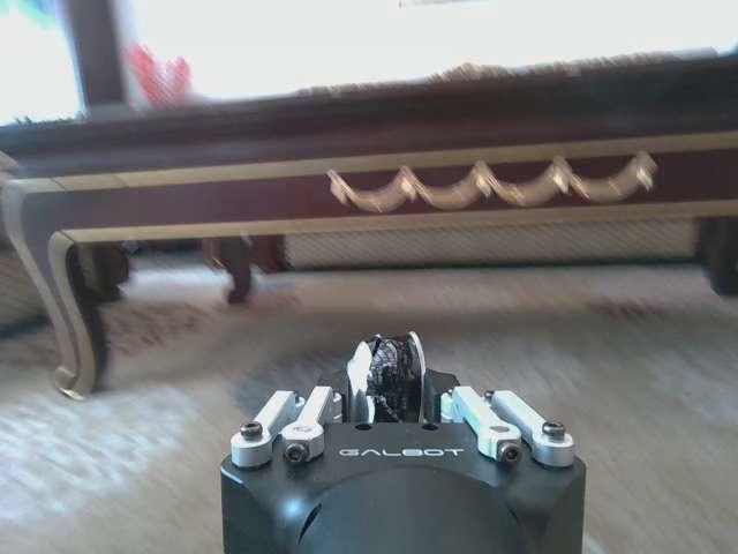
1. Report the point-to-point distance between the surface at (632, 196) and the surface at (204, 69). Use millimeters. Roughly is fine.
2847
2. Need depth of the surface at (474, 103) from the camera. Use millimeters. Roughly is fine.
619
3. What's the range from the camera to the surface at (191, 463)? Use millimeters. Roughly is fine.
632
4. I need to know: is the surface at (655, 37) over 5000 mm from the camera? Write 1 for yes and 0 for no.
0
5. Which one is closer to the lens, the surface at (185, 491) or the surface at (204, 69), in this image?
surface at (185, 491)
